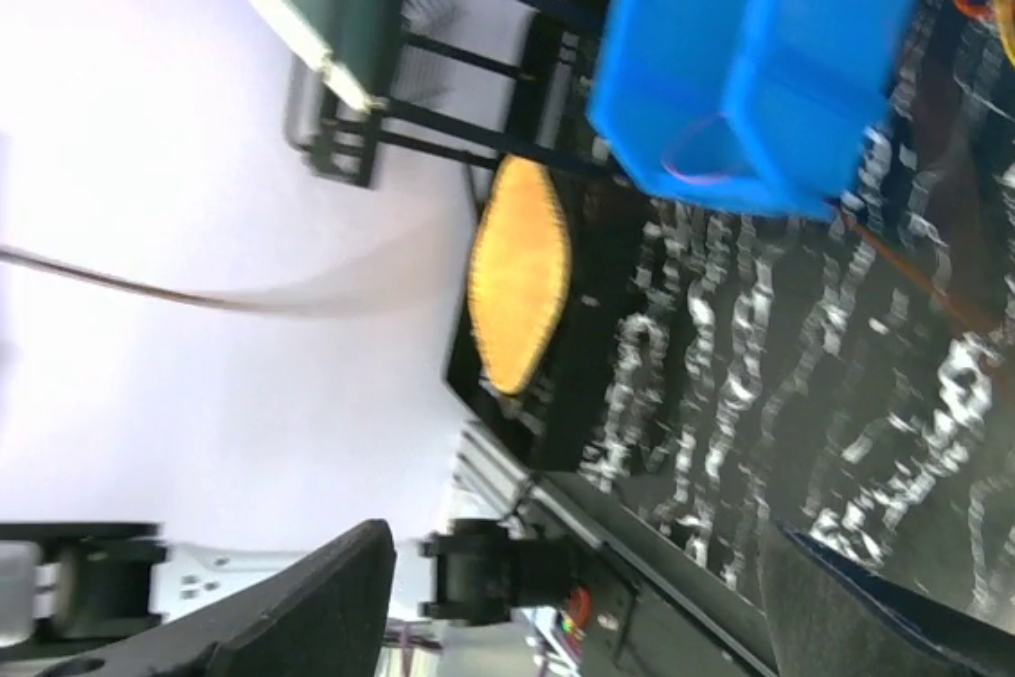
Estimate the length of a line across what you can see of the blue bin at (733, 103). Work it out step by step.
Real span ~ 18.1 cm
Opposite edges: (591, 108), (884, 108)
Span in pixels = 884 - 591 = 293 px
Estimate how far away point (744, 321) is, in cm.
49.5
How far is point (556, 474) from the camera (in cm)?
70.4
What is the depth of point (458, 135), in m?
0.491
